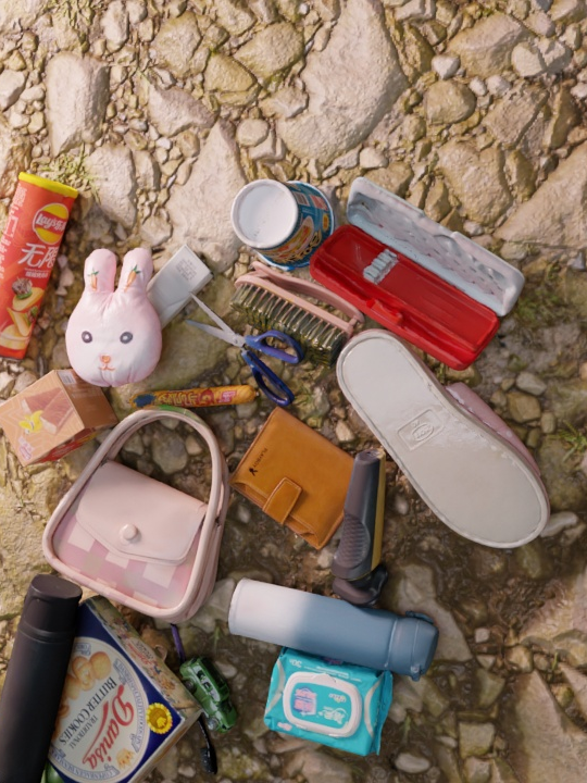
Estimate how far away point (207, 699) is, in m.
1.123
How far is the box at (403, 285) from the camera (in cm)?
100.7
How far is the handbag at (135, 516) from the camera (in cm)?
114.3
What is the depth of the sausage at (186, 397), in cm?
114.3
